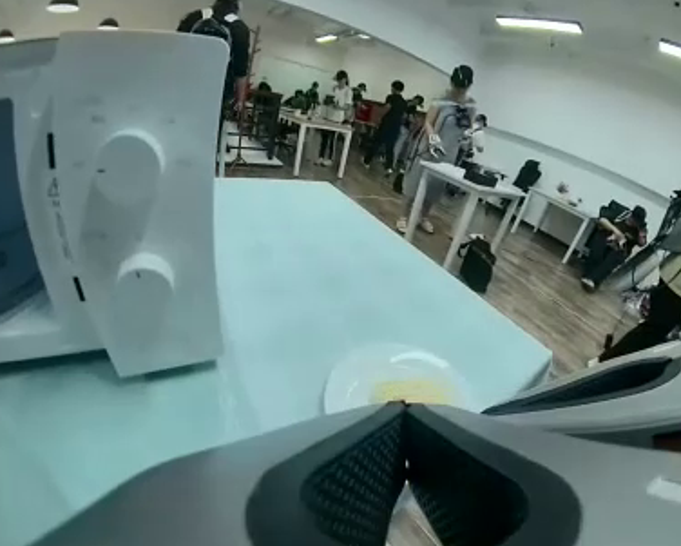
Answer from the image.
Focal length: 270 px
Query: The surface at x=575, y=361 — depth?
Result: Around 138.6 cm.
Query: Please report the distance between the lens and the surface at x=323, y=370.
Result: It's roughly 26.8 cm from the lens.
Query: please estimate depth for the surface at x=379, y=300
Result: The camera is 38.5 cm from the surface at x=379, y=300.
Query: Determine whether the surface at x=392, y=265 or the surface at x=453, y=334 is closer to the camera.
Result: The surface at x=453, y=334, it seems.
